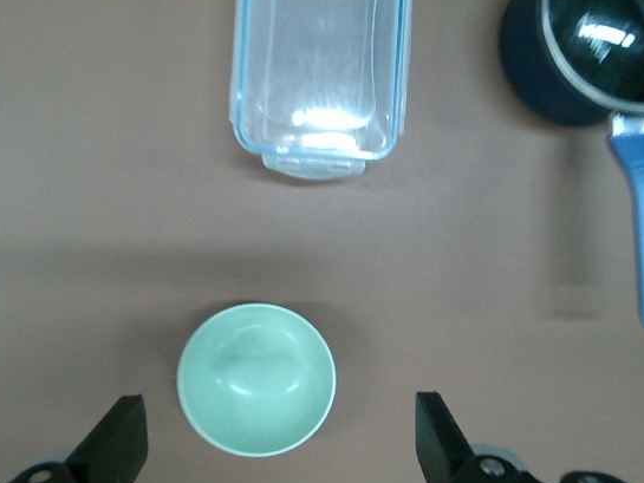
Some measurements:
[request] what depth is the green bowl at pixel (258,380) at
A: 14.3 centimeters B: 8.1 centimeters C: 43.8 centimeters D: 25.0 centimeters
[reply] C
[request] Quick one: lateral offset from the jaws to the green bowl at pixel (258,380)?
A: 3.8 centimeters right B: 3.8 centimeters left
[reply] B
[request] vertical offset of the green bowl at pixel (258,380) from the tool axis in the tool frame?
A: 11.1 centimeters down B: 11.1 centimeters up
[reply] A
